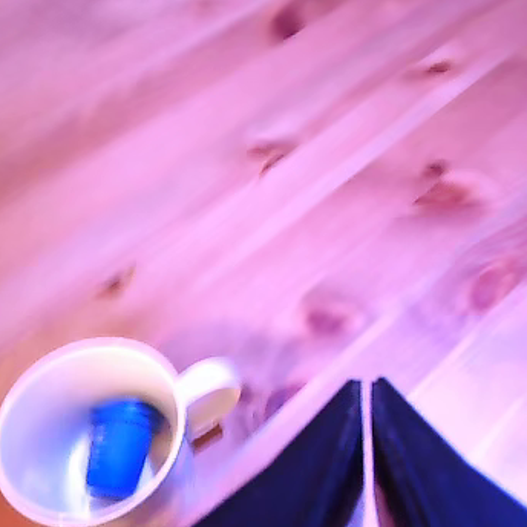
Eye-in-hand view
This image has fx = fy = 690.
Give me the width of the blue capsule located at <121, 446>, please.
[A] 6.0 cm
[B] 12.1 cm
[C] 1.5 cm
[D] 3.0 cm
[D]

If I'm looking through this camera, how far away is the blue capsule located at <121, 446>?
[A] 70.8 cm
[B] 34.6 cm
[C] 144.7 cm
[B]

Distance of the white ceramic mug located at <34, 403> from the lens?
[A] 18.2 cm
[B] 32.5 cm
[B]

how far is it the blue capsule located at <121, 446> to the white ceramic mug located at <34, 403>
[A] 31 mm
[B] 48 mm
[B]

